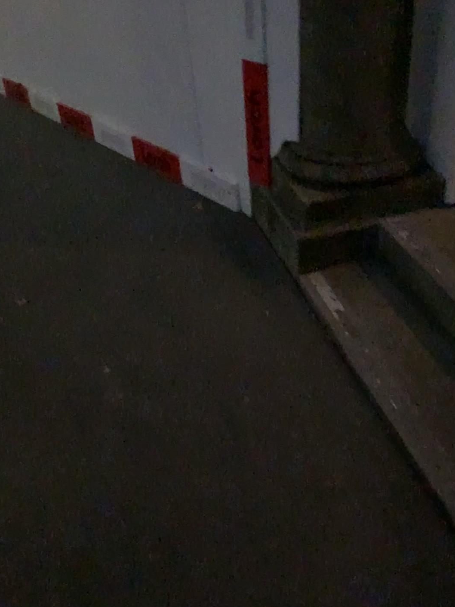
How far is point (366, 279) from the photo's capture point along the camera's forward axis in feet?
8.38

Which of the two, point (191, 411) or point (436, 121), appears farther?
point (436, 121)

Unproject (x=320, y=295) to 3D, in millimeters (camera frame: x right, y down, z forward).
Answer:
(343, -28, 2502)

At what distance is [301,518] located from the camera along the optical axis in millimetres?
1706

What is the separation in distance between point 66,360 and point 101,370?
0.15 metres

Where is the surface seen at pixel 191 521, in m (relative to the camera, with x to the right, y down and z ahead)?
(-0.09, 0.56, 1.73)

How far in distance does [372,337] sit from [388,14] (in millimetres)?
1092

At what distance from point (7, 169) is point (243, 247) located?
1860 mm

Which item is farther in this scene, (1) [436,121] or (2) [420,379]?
(1) [436,121]

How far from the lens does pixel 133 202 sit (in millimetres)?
3519

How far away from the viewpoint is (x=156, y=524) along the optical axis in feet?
5.70

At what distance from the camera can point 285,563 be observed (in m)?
1.60

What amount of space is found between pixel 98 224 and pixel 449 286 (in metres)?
1.80

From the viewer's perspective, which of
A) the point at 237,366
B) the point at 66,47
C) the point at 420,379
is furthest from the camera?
the point at 66,47

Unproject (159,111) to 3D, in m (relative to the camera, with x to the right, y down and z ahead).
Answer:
(-0.35, -0.99, 3.60)

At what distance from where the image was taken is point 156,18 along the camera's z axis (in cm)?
328

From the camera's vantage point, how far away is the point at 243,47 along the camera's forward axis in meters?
2.80

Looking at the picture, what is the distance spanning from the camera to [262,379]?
7.20 feet

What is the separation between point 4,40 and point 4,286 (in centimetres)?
288

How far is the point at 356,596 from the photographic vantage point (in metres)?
1.51

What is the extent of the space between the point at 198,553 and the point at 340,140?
62.8 inches

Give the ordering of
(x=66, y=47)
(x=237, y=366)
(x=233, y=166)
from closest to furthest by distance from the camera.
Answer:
(x=237, y=366) < (x=233, y=166) < (x=66, y=47)

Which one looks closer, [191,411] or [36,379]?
[191,411]
